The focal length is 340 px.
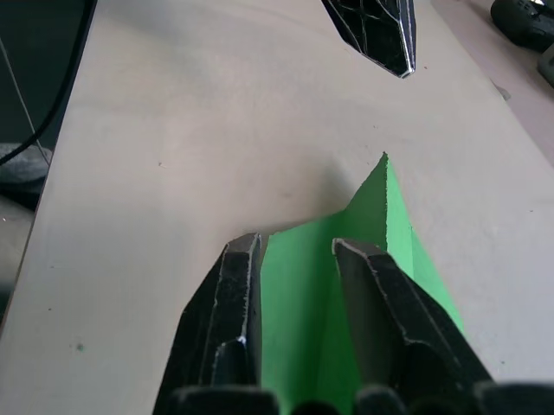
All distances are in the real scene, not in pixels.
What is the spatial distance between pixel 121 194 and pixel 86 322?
0.186 ft

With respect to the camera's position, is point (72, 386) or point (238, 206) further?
point (238, 206)

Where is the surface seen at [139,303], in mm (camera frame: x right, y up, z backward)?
(-53, -38, -131)

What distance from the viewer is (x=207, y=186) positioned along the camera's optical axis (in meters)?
0.171

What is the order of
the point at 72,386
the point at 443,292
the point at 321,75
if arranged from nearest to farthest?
the point at 72,386
the point at 443,292
the point at 321,75

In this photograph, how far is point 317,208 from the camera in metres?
0.187

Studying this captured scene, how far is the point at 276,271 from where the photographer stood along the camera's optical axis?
15.0 cm

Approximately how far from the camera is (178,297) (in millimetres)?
137

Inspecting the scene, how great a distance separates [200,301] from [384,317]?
3.6cm

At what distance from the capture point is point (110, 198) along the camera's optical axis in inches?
5.91

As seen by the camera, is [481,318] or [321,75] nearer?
[481,318]

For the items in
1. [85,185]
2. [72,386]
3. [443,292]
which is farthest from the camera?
[443,292]

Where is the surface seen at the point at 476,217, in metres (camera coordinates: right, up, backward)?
(0.130, -0.008, -0.218)

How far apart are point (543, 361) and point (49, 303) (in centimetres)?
23.4

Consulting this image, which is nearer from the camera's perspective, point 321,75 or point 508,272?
point 508,272

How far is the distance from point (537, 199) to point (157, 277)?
0.902ft

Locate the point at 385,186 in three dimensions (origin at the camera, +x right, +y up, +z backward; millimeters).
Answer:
(51, 9, -159)

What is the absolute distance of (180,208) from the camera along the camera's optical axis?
0.159 meters

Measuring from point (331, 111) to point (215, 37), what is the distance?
99 mm

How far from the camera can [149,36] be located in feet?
0.713

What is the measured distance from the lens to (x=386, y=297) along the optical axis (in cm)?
6.7

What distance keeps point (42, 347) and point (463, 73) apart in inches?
15.63

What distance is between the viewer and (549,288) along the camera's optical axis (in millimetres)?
204
